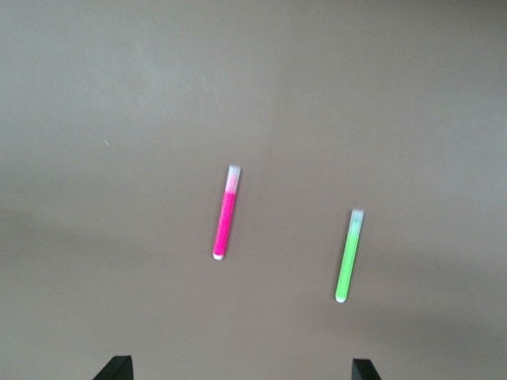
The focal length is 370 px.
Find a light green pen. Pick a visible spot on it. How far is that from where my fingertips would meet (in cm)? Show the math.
Where the fingertips would meet: pixel (246, 367), depth: about 16.4 cm
Light green pen: pixel (357, 214), depth: about 50.9 cm
Forward = object depth - fingertip depth = 50.9 - 16.4 = 34.5 cm
Right of the fingertips: about 12.9 cm
Down from the fingertips: about -8.5 cm
Total distance = sqrt(forward^2 + right^2 + down^2) = sqrt(34.5^2 + 12.9^2 + (-8.5)^2) = 37.8 cm
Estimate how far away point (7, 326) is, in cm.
59.3
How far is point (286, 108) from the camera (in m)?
0.493
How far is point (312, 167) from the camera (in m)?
0.505
